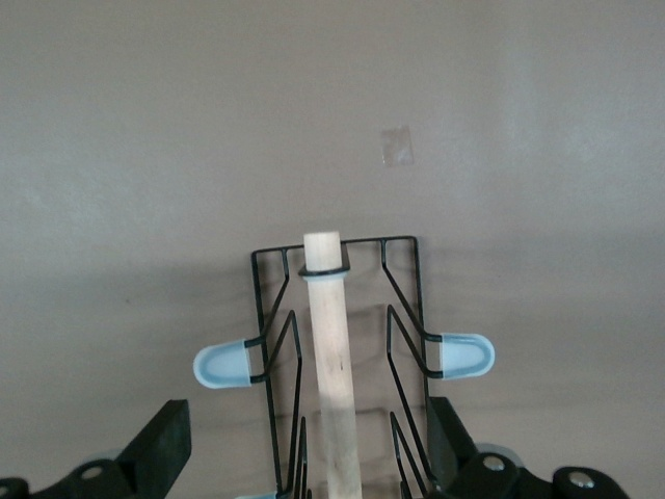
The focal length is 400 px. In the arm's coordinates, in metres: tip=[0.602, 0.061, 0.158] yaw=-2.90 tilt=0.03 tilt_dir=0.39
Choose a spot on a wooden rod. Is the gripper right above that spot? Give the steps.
Wooden rod: pixel (335, 365)
Where the gripper would land: (310, 406)
Error right in the image ≈ 0.010 m
Error up in the image ≈ 0.020 m
Image right, in the arm's axes = (cos(yaw), sin(yaw)) = (cos(-2.90), sin(-2.90)) = (-0.971, -0.239)
Image up, in the arm's axes = (-sin(yaw), cos(yaw)) = (0.239, -0.971)
Move = error right * image right + error up * image up = 0.010 * (-0.971, -0.239) + 0.020 * (0.239, -0.971) = (-0.005, -0.022) m
New position = tip + move = (0.602, 0.061) + (-0.005, -0.022) = (0.597, 0.039) m
Length of the move = sqrt((-0.005)^2 + (-0.022)^2) = 0.023 m
Lined up (within 0.02 m)? 0.023 >= 0.02, so no
